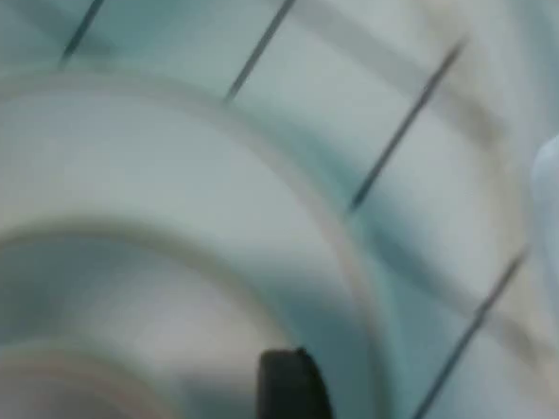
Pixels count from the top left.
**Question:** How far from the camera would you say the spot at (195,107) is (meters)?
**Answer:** 0.250

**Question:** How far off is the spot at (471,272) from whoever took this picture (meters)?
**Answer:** 0.258

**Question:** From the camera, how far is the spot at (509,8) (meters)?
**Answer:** 0.254

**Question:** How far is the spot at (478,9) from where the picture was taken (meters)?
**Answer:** 0.253

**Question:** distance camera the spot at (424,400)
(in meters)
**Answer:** 0.259

